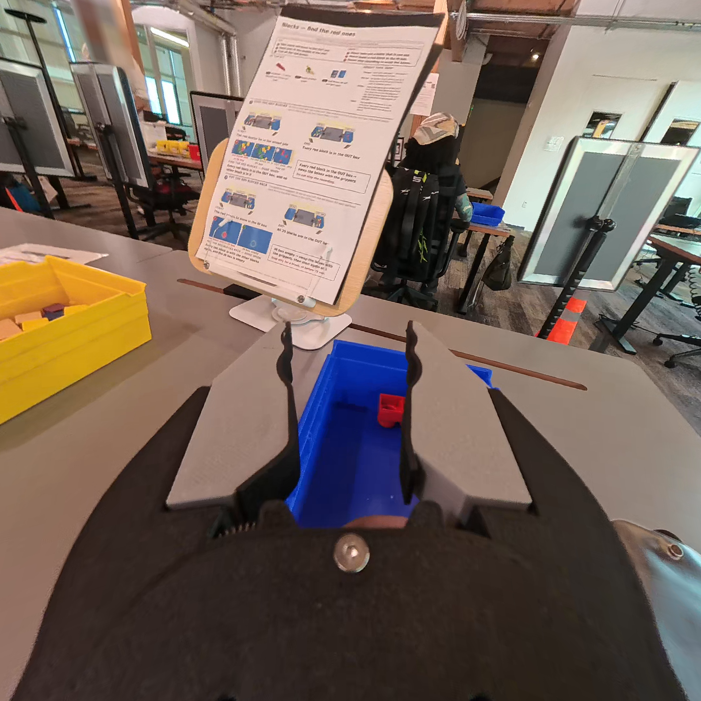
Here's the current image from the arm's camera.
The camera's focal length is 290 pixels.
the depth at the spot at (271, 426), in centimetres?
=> 7.8
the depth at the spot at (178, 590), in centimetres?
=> 4.5
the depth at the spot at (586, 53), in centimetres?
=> 456.5
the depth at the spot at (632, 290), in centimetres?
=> 361.4
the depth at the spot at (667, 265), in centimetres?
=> 214.9
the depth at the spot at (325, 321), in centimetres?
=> 63.2
